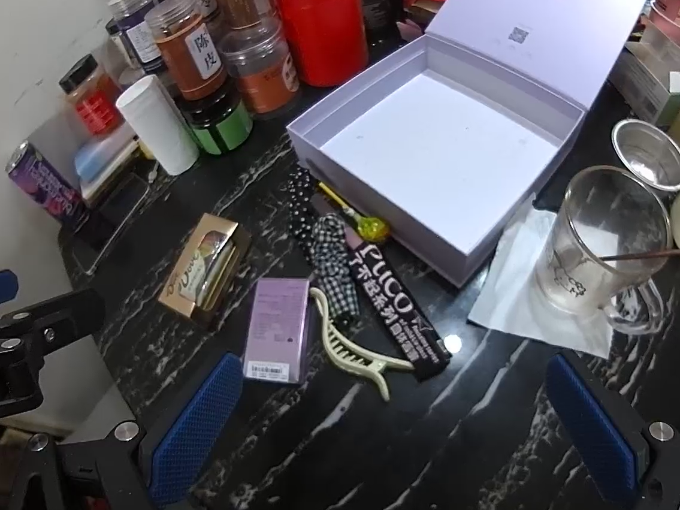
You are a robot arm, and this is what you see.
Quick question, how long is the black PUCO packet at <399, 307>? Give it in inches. 4.8in.
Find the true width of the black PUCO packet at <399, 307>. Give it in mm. 30mm.
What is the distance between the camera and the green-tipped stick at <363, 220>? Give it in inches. 12.9in.
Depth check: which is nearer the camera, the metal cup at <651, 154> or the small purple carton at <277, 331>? The small purple carton.
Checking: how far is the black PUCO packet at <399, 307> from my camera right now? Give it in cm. 28.3cm.
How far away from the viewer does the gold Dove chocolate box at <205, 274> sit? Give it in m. 0.300m.
